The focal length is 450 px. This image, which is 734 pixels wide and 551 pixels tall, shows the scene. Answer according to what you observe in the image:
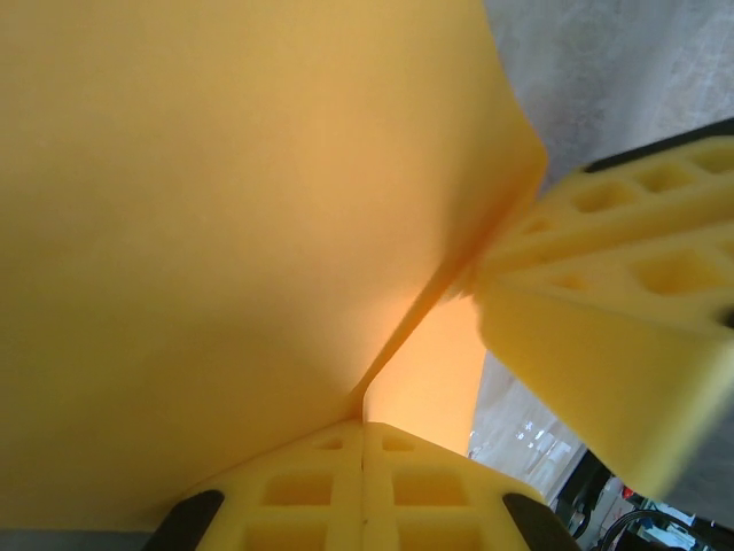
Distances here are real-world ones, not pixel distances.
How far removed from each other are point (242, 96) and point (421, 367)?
0.236ft

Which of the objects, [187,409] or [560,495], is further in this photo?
[560,495]

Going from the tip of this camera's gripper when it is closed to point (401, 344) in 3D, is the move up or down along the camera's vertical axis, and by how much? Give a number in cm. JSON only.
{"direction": "up", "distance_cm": 2.1}

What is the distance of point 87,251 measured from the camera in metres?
0.05

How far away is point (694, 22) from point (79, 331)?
0.20m

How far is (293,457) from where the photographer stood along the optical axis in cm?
7.4

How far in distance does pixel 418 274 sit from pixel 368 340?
16mm

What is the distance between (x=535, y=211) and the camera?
91 mm

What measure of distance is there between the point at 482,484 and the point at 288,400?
0.03 m

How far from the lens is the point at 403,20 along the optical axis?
63 mm

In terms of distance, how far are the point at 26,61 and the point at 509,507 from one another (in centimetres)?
7.2

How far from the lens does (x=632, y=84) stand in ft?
0.44

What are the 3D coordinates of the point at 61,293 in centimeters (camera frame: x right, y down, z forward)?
(-3.1, 0.1, 4.6)

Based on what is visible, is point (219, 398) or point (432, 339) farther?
point (432, 339)

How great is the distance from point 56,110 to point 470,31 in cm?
6.2

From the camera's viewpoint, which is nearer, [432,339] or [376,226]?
[376,226]

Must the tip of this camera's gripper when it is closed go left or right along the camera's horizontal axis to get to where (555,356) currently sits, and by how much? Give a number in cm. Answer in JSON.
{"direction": "right", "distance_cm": 3.1}

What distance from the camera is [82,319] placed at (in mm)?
48

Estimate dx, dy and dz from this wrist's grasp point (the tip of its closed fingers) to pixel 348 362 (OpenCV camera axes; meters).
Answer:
(-0.003, -0.019, -0.010)

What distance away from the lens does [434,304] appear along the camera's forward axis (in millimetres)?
97

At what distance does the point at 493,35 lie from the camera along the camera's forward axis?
0.258ft

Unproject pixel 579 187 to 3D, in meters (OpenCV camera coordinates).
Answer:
(0.043, -0.018, 0.087)

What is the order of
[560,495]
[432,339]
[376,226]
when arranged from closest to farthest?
[376,226] < [432,339] < [560,495]

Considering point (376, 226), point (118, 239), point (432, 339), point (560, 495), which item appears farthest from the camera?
point (560, 495)

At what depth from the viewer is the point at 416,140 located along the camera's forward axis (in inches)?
2.95

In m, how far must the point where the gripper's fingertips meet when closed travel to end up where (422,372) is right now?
0.02

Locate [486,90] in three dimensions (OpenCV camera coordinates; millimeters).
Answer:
(23, -35, 83)
